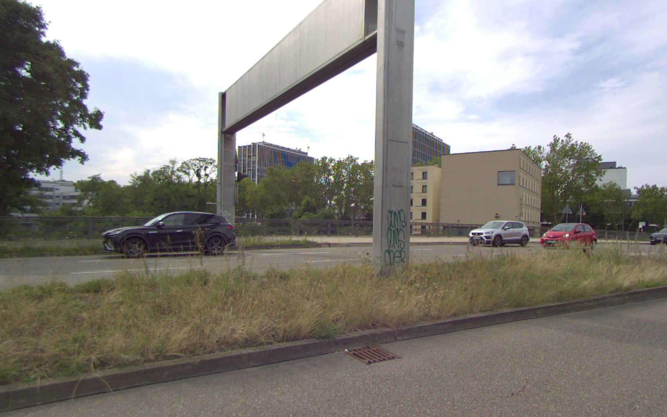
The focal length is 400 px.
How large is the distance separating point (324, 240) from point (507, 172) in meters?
56.0

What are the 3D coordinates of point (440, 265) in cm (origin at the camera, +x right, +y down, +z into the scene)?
(257, 131, 951)

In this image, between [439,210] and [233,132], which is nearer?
[233,132]

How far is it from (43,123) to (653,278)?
2700cm

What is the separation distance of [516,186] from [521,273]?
6181 centimetres

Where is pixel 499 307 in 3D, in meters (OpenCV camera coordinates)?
(2.75, 1.58, 6.58)

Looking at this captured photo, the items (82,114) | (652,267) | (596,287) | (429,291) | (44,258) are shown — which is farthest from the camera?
(82,114)

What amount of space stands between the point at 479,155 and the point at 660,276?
61514mm

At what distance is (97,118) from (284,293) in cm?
2190

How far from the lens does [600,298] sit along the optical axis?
797cm

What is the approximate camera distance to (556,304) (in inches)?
283

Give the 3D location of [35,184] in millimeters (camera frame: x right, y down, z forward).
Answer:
(-16817, -1273, 22617)

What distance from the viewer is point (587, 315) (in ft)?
22.4

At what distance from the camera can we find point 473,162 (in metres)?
68.8

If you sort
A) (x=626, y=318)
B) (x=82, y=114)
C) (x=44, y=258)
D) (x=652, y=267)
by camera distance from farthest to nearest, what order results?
(x=82, y=114) → (x=44, y=258) → (x=652, y=267) → (x=626, y=318)

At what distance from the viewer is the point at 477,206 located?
68.2 metres

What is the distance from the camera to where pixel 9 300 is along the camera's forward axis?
456 centimetres

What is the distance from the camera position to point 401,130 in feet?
27.7

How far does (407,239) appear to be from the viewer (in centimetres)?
860

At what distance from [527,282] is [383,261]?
3.04 m

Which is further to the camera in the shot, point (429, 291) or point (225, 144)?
point (225, 144)

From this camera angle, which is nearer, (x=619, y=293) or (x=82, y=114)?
(x=619, y=293)

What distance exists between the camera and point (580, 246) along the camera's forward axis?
1147 centimetres
